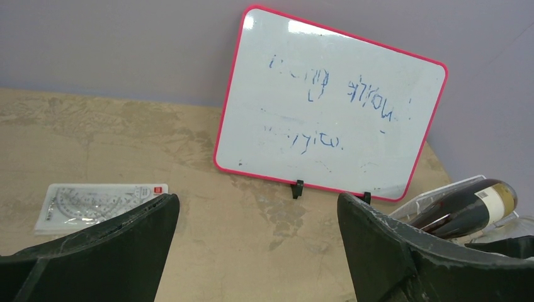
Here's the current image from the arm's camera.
Which way is the amber Montalvo Wilmot bottle seen at (x=471, y=207), left or right of the gripper jaws? -> Right.
Tell me the along-axis distance from the gripper's tips to the amber Montalvo Wilmot bottle seen at (x=471, y=207). -> About 14.7cm.
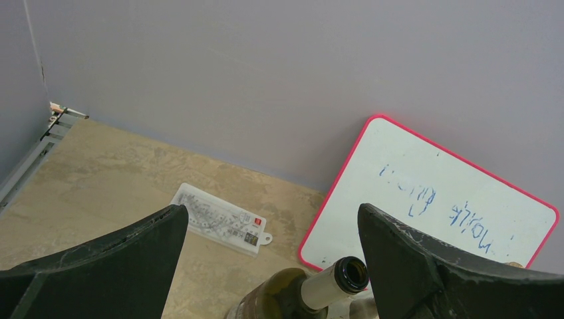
Which way is the whiteboard seen at (x=402, y=174), left or right of the gripper jaws? -> Right.
Tell me the along-axis distance from the gripper's tips to the dark bottle seen at (x=294, y=296). -> About 0.9cm.
